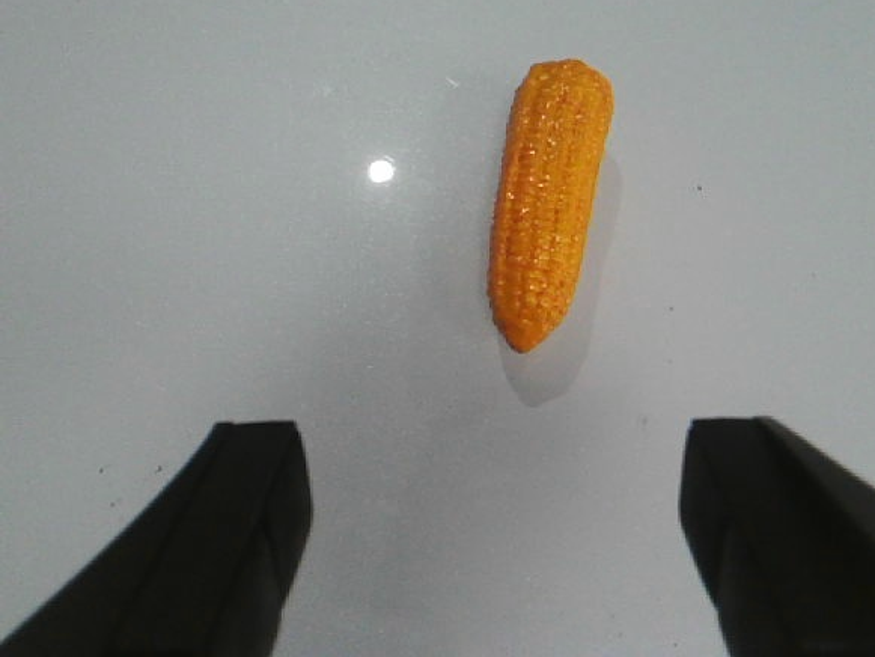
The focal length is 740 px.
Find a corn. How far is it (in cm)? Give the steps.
Pixel: (560, 118)
Endpoints: (513, 347), (572, 61)
Size in the image = sqrt((572 - 513)**2 + (347 - 61)**2) = 292 px
Physical size ~ 13.3 cm
Distance from the camera = focal length * physical size / size in the image = 740 * 13.3 / 292 = 33.7 cm
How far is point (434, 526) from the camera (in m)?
0.30
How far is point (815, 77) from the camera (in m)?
0.39
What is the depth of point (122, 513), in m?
0.30
